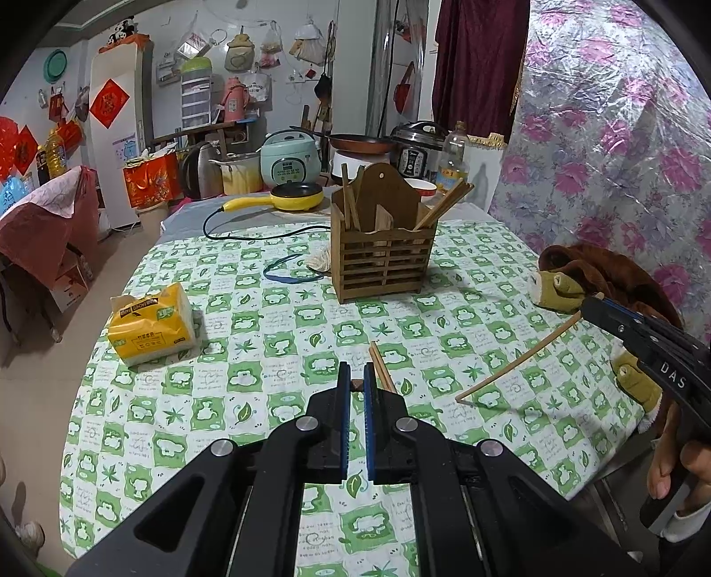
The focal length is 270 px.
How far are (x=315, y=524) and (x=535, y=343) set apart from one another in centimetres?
39.6

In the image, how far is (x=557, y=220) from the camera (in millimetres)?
602

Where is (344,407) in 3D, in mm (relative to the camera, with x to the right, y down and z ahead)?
(-4, 37, 90)

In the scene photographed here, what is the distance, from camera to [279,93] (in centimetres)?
175.3

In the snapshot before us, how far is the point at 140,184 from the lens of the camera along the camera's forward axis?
1297mm

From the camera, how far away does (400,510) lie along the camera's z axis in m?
0.20

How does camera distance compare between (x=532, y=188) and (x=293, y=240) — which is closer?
(x=293, y=240)

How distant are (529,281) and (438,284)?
0.697 feet

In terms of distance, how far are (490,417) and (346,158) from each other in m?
0.91

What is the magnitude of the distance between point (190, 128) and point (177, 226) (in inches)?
60.22

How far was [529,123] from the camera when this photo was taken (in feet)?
1.83

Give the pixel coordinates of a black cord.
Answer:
(249, 239)

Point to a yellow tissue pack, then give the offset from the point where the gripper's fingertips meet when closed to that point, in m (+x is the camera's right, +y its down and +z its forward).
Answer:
(153, 324), offset (-0.258, -0.006, 0.146)

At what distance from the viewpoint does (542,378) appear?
0.32m

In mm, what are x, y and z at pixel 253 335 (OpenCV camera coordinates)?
(-141, 45, 351)

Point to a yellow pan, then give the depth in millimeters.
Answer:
(293,198), 669 millimeters

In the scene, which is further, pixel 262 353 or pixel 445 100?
pixel 445 100

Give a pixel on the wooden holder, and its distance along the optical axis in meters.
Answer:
[383,249], 0.380 meters

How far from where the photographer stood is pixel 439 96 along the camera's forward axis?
2.986 feet

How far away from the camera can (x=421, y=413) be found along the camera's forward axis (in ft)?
0.93

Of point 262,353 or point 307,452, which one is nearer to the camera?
point 307,452

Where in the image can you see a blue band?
(291, 273)
